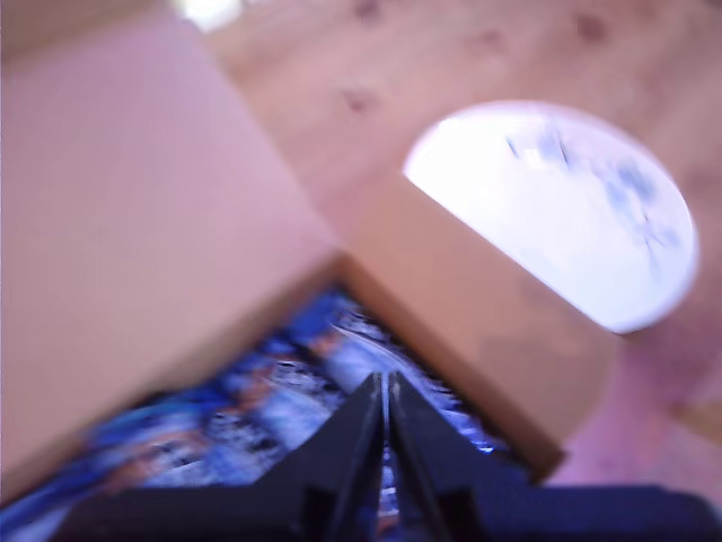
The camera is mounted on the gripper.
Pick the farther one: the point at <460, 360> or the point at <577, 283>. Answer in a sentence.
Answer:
Between the point at <460, 360> and the point at <577, 283>, the more distant from the lens is the point at <577, 283>.
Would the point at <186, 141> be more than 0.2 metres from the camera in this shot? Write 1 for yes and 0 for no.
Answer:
1
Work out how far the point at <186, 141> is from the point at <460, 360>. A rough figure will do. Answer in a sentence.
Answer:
The segment joining the point at <186, 141> and the point at <460, 360> has a length of 0.16 metres.
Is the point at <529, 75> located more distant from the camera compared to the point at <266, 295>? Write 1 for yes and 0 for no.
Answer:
1
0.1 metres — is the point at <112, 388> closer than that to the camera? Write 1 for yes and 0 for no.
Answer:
0
